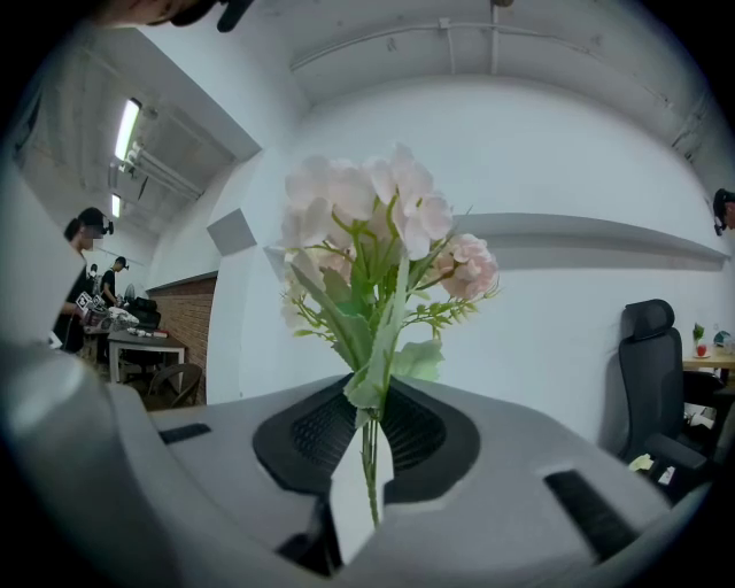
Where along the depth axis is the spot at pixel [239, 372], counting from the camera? approx. 61.6 cm
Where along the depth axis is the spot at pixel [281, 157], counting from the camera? approx. 85.7 cm
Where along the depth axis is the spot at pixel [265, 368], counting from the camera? approx. 74.4 cm
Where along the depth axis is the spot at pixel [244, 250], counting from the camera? approx. 77.7 cm
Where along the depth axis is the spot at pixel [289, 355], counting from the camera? approx. 76.7 cm
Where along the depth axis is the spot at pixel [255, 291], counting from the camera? approx. 73.7 cm
